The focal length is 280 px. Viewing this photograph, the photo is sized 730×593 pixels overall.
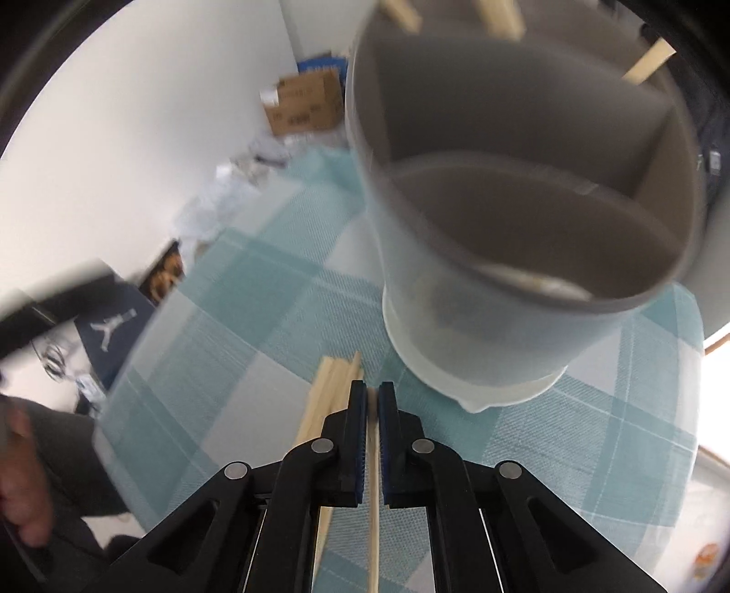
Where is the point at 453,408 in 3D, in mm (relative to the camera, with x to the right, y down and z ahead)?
(45, 51, 147)

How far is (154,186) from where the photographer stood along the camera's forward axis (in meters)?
0.637

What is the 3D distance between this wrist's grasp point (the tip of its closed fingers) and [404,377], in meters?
0.034

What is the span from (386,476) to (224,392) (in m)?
0.140

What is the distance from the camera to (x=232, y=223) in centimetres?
24.1

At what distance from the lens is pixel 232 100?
0.708 m

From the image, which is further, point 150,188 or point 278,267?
point 150,188

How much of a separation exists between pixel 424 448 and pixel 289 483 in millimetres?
40

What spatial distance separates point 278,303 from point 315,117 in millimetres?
976

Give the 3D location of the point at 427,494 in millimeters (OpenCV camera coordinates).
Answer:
(15, 49, 65)

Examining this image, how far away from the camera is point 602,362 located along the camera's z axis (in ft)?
0.472

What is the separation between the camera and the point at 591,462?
0.379 ft

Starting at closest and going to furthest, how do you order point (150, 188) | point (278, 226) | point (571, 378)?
1. point (571, 378)
2. point (278, 226)
3. point (150, 188)

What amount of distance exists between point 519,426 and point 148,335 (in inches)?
11.54

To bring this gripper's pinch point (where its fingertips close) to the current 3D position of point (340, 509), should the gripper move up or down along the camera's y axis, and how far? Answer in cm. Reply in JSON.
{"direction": "down", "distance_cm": 6.9}

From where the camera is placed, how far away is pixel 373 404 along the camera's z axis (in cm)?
11.3

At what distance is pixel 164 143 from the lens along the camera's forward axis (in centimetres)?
58.8

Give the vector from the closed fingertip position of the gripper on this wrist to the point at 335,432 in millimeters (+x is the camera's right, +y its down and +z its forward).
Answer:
(-14, 3, -39)

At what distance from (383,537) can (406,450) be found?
0.087 meters

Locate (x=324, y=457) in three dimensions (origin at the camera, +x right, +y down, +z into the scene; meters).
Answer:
(-0.014, 0.040, 0.072)

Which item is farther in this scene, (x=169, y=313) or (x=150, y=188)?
(x=150, y=188)

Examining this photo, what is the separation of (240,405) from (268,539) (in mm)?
133

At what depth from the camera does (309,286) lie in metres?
0.196

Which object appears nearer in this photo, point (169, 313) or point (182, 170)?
point (169, 313)

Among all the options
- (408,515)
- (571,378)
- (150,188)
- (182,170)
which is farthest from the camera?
(182,170)

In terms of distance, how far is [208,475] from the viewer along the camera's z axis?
0.138 m

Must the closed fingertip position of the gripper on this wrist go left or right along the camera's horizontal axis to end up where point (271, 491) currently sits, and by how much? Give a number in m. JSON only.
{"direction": "left", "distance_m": 0.029}
